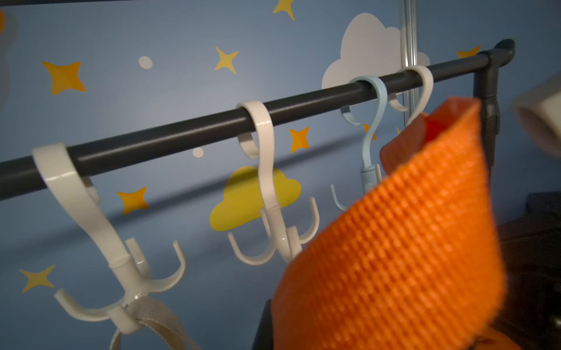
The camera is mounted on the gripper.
i need the depth for pixel (46, 308)
1: 206 mm
2: 357 mm
3: 618 mm
2: 357 mm
the depth at pixel (46, 139)?
1: 323 mm
2: 151 mm
1: 323 mm
Along the viewing direction, how far away is pixel (254, 206)?
1: 147 mm
2: 910 mm
3: 270 mm
4: 495 mm
4: 495 mm
What is the distance between pixel (46, 139) and pixel (46, 308), measured point to point?
1: 619 mm
2: 1339 mm
3: 286 mm
4: 132 mm
3: 286 mm
How far is pixel (326, 141) located from pixel (213, 309)?
1: 509 mm
2: 275 mm
3: 1750 mm
4: 944 mm
1: 509 mm
Not the pixel distance, the real one: how far is pixel (360, 40) from pixel (79, 67)?
1: 1135 mm
2: 633 mm
3: 2036 mm
2: 633 mm
